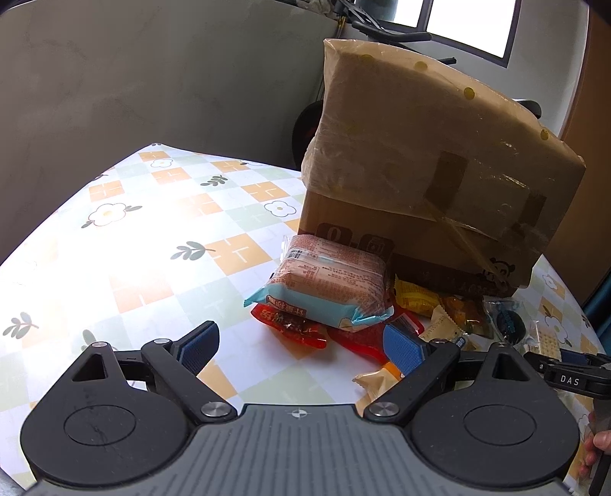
further back: the point at (x=271, y=120) or the point at (x=519, y=133) = point at (x=271, y=120)
further back: the point at (x=214, y=63) or the point at (x=428, y=231) = point at (x=214, y=63)
further back: the point at (x=298, y=448) or the point at (x=393, y=60) = point at (x=393, y=60)
the point at (x=428, y=231) ↔ the point at (x=519, y=133) distance (cm) = 14
distance between the point at (x=393, y=60) and the point at (x=271, y=120) (cm) = 134
depth at the point at (x=392, y=147) (cm) = 22
